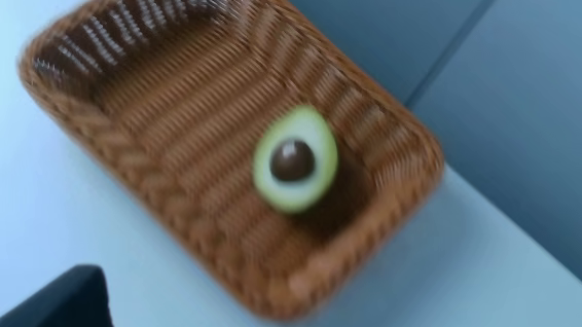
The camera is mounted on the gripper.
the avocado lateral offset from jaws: 0.027 m left
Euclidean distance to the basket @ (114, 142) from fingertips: 0.368 m
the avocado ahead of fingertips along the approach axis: 0.315 m
